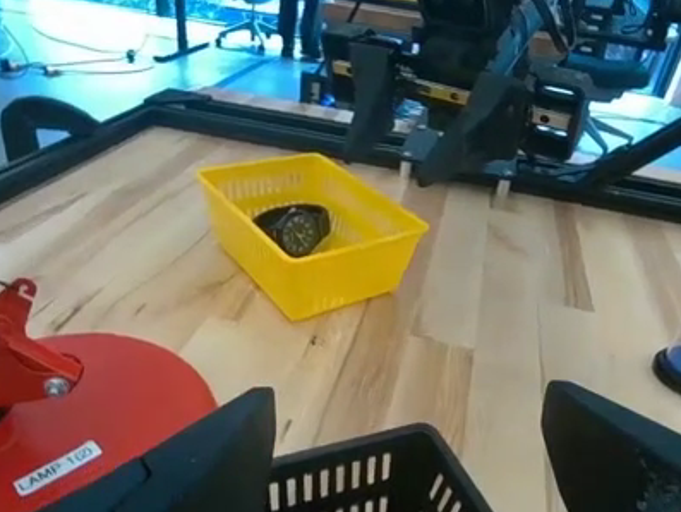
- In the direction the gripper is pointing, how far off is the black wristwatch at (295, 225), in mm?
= 327
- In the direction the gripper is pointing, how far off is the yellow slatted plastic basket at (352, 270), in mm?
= 256
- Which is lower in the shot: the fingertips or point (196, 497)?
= point (196, 497)
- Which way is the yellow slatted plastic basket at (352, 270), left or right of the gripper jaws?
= left
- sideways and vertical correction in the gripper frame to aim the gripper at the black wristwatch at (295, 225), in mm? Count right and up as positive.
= [-65, -30]
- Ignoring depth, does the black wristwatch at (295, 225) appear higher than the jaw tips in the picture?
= yes
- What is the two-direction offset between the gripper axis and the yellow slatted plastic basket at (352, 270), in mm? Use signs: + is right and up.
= [-20, -46]
